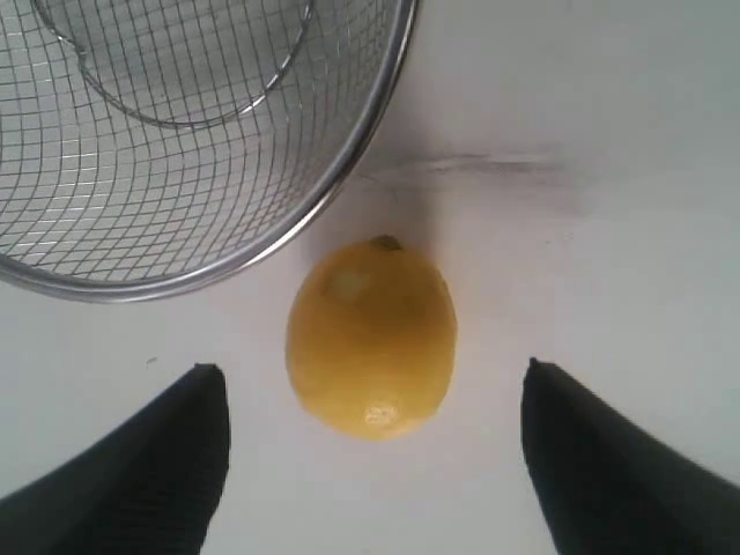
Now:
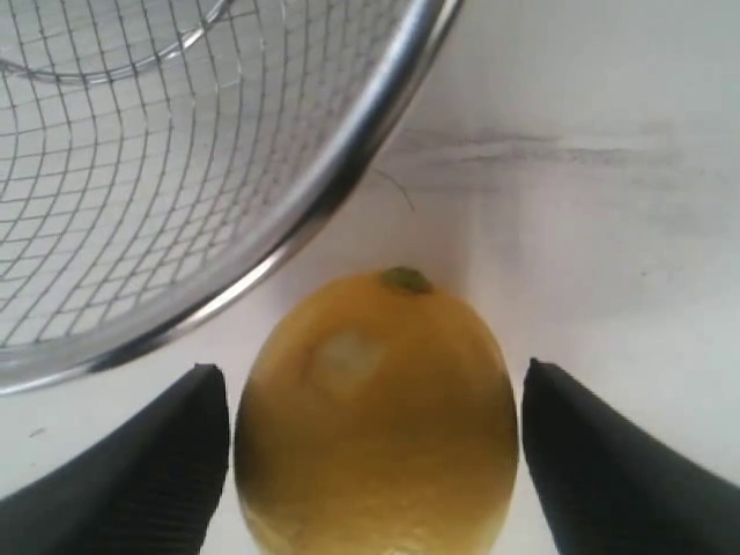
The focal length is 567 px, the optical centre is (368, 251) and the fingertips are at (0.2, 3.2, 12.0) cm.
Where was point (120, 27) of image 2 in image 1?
[215, 94]
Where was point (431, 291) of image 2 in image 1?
[401, 248]
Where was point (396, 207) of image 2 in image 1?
[386, 201]
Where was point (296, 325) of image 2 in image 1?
[322, 269]
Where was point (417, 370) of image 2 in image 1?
[388, 287]
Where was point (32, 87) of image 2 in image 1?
[160, 131]
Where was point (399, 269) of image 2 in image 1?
[382, 236]
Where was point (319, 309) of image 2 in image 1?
[335, 260]
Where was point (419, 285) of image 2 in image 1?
[393, 244]
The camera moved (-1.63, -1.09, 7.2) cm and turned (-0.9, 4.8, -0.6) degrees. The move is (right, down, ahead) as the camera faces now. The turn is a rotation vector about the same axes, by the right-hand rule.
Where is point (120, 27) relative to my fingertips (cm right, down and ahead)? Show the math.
Match in image 1: (215, 94)
Lens distortion: small
Without the rotation = (215, 94) rotated by (0.9, -4.8, 0.6) degrees = (164, 78)
Disparity in y = 78 - 27 = 51 px
Pixels from centre = 78 - 251 = -173 px
Depth = (focal length × move down - pixels from centre × move ahead) / disparity = (567 × (-1.09) - (-173) × 7.2) / 51 = (-618.03 - (-1245.6)) / 51 = 627.57 / 51 = 12.3 cm
Right of the camera ≈ -5.3 cm
Down from the camera ≈ -4.8 cm
From the fingertips = (right, down, depth) - fingertips = (-5.3, -4.8, 12.3) - (0.2, 3.2, 12.0) = (-5.5, -8.0, 0.3) cm
Is that point where the fingertips would close? no
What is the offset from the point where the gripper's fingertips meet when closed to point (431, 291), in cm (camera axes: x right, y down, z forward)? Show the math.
Match in image 1: (401, 248)
Lens distortion: small
Without the rotation = (401, 248) rotated by (0.9, -4.8, 0.6) degrees = (354, 239)
Disparity in x = 354 - 431 = -77 px
Pixels from centre = 354 - 368 = -14 px
Depth = (focal length × move right - pixels from centre × move ahead) / disparity = (567 × (-1.63) - (-14) × 7.2) / (-77) = (-924.21 - (-100.8)) / (-77) = -823.41 / (-77) = 10.7 cm
Right of the camera = (x - centre x) × depth / focal length = (431 - 368) × 10.7 / 567 = 1.2 cm
Down from the camera = (y - centre y) × depth / focal length = (291 - 251) × 10.7 / 567 = 0.8 cm
From the fingertips = (right, down, depth) - fingertips = (1.2, 0.8, 10.7) - (0.2, 3.2, 12.0) = (1.0, -2.4, -1.3) cm
Is that point where the fingertips would close? no
